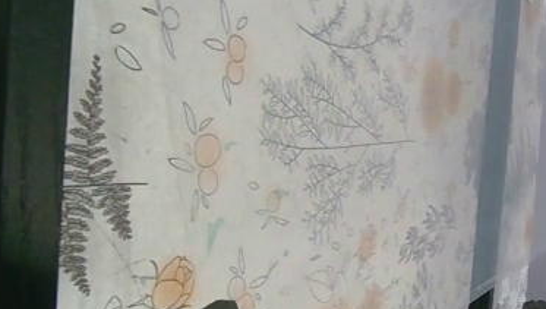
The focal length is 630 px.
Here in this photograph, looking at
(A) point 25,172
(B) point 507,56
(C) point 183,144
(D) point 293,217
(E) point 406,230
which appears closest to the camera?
(A) point 25,172

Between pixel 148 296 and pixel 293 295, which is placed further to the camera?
pixel 293 295

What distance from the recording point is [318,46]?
0.27 meters

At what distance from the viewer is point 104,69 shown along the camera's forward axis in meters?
0.18

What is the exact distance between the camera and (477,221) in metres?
0.49

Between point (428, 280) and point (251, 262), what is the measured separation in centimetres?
20.0

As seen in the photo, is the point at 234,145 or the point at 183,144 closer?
the point at 183,144

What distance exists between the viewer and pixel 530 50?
24.65 inches

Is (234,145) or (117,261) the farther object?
(234,145)

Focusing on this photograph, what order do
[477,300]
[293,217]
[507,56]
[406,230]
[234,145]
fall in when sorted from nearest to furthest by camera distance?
[234,145] → [293,217] → [406,230] → [477,300] → [507,56]

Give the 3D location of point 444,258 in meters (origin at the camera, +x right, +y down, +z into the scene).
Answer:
(0.118, 0.072, 0.421)

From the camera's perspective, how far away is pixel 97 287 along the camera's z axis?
6.88 inches

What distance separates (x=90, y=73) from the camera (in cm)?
17.2

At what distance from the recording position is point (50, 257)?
144 mm

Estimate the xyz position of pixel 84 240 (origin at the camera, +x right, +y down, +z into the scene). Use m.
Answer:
(-0.047, 0.023, 0.171)

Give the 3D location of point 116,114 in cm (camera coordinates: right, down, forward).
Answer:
(-4.0, -1.0, 17.9)

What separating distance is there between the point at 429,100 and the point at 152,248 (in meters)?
0.24

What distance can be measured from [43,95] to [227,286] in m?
0.10

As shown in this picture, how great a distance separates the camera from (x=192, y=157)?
204 millimetres

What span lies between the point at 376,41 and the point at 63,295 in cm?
20.2

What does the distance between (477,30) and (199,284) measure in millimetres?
334

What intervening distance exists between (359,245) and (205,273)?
0.383ft

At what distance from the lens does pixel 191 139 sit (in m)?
0.20
